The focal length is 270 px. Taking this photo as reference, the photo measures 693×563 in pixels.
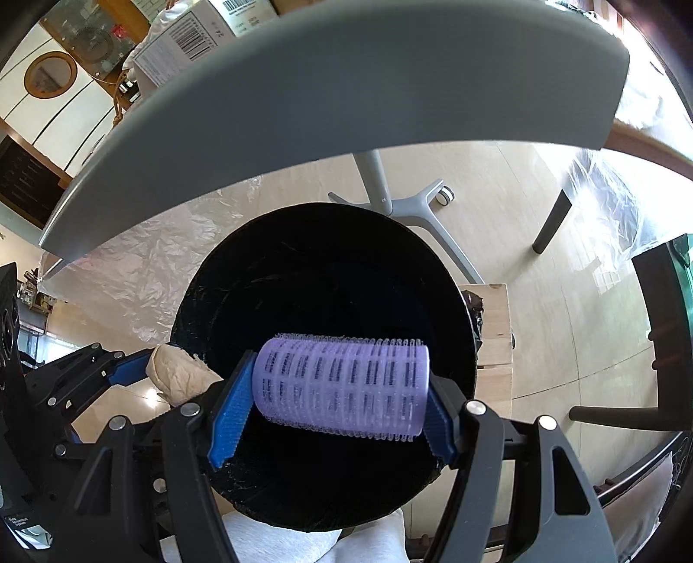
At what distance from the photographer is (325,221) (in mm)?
193

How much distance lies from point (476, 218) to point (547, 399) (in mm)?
670

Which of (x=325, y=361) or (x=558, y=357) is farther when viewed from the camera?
(x=558, y=357)

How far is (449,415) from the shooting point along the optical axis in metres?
0.071

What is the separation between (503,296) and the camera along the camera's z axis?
1.115ft

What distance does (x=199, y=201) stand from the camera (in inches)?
18.77

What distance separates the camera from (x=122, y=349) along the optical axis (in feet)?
1.015

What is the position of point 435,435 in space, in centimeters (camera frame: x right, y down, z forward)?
(3.3, 4.6, 7.3)

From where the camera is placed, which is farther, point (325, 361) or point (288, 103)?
point (325, 361)

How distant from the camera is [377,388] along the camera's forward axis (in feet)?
0.289

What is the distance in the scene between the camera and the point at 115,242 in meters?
0.308

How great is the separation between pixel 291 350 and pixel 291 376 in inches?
0.51

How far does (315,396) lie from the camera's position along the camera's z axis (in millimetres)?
93

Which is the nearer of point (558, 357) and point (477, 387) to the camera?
point (477, 387)

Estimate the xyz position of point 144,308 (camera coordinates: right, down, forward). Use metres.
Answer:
(-0.306, 0.024, 0.350)

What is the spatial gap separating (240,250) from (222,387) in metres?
0.153

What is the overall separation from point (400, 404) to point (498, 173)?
1160mm

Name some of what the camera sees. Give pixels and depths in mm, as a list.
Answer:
- purple hair roller (342, 383): 92 mm
- grey wheeled leg (376, 185): 619 mm
- wad (178, 373): 119 mm
- wooden board (494, 347): 322 mm
